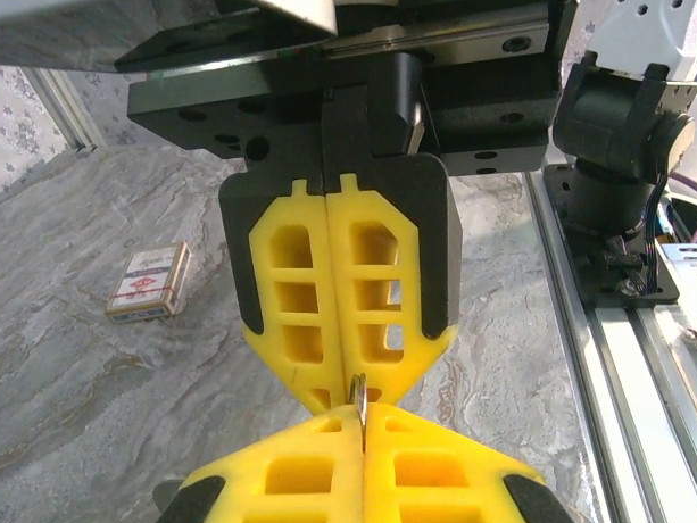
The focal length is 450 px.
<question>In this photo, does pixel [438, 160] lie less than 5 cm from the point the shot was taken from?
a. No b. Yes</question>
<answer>a</answer>
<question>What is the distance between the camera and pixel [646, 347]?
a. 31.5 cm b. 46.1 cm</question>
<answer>a</answer>
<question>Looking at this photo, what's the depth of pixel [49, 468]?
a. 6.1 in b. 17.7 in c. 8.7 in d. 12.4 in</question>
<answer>d</answer>
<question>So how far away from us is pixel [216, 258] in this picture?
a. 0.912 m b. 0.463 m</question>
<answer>b</answer>
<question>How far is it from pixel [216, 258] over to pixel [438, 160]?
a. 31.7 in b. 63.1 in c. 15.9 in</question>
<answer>c</answer>
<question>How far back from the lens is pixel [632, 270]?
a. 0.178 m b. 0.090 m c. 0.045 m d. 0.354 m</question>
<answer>d</answer>
